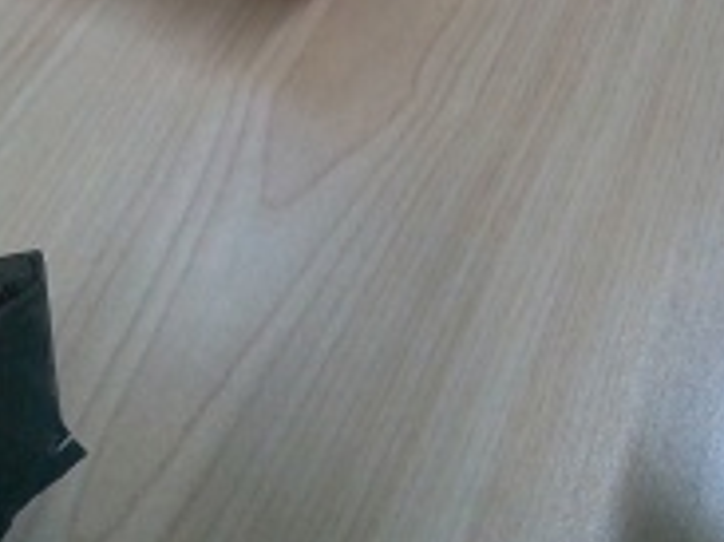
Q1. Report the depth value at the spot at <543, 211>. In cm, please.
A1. 13.8 centimeters

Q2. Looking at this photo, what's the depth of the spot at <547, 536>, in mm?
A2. 112 millimeters

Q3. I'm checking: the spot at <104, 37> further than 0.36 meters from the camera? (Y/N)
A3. N

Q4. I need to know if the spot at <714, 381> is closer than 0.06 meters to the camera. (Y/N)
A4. N

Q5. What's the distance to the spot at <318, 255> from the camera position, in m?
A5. 0.135 meters

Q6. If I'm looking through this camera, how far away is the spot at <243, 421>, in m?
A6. 0.122 meters

